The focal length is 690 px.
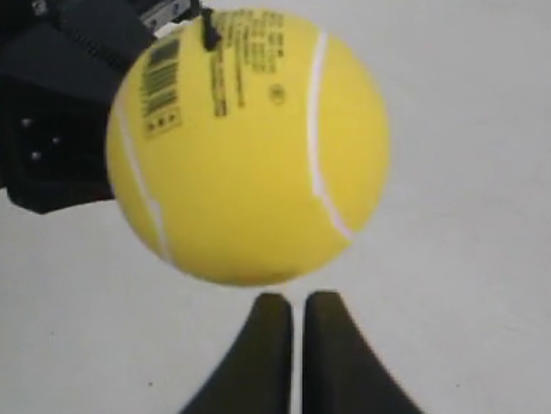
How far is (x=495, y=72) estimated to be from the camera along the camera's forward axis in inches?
21.59

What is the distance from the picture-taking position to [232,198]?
10.8cm

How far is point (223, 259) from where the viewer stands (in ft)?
0.37

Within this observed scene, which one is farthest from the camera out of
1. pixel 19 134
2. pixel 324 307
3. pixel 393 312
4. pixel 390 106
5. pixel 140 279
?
pixel 390 106

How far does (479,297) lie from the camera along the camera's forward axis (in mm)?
365

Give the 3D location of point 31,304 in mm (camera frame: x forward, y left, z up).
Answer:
(447, 151, -60)

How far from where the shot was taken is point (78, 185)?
0.19 metres

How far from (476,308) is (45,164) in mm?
245

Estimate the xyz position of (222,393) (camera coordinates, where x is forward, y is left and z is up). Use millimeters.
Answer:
(85, 6, -22)

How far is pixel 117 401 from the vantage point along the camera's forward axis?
1.206 feet

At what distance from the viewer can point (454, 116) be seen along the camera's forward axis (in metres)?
0.51

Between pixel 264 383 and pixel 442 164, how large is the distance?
0.40 metres

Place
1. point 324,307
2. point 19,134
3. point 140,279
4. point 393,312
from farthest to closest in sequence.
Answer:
1. point 140,279
2. point 393,312
3. point 19,134
4. point 324,307

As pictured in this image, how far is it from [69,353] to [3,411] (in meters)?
0.04

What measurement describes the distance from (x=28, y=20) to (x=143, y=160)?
106mm

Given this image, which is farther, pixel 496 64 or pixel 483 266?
pixel 496 64

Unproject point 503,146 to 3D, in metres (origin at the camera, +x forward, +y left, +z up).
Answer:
(0.466, -0.155, 0.041)

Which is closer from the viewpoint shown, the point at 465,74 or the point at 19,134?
the point at 19,134

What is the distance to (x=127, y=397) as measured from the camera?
0.37 metres

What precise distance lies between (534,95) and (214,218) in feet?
1.50

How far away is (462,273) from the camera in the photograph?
382 millimetres

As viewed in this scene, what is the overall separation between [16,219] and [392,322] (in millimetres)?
306

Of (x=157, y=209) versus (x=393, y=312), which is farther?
(x=393, y=312)
